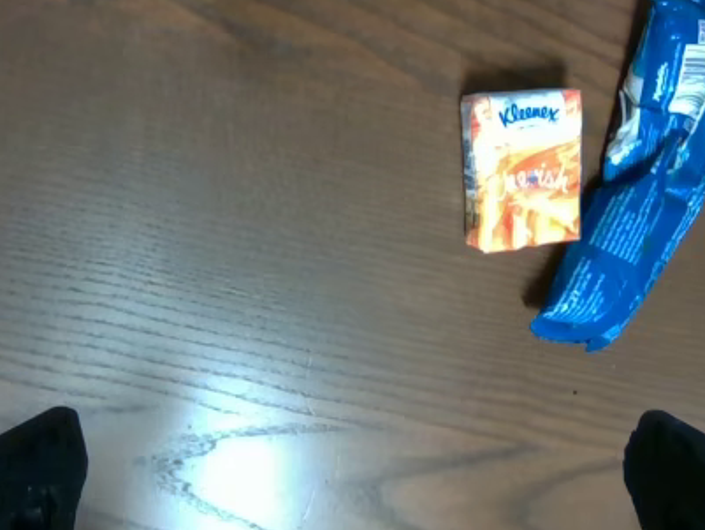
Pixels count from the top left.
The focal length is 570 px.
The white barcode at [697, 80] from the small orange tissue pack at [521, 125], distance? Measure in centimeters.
Estimated: 9.2 cm.
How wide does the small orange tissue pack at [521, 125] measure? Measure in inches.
Maybe 2.2 in.
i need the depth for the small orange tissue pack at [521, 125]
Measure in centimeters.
26.1 cm or so.
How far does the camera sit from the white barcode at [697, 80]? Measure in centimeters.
It's 27.1 cm away.
